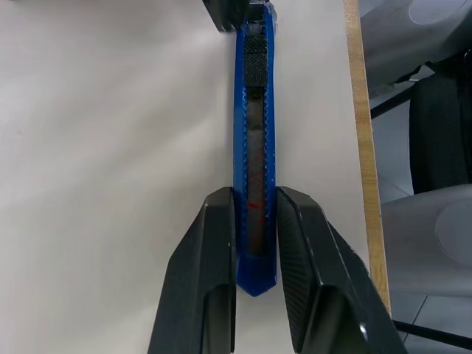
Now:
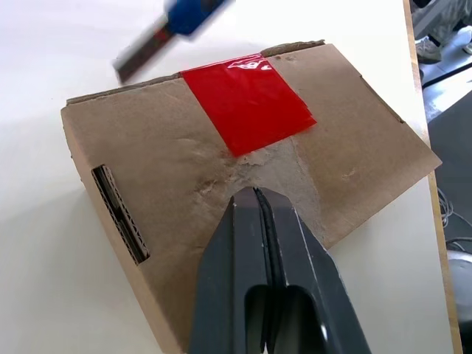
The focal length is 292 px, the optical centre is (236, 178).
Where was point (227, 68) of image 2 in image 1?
out of view
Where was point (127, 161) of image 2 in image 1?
out of view
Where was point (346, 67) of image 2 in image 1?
out of view
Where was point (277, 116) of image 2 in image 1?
out of view
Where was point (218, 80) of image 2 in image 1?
out of view
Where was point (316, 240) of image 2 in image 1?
on the gripper
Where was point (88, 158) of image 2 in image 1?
out of view
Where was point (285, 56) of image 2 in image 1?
out of view
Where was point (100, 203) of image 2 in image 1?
out of view
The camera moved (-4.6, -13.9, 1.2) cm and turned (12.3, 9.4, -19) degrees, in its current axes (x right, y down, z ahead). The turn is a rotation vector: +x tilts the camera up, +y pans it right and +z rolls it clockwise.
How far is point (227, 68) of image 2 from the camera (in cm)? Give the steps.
Same point in image 1: out of view, so can't triangulate
Depth by eye ≈ 13.8 cm
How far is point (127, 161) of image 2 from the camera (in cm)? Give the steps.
Same point in image 1: out of view, so can't triangulate
Depth by eye ≈ 10.0 cm
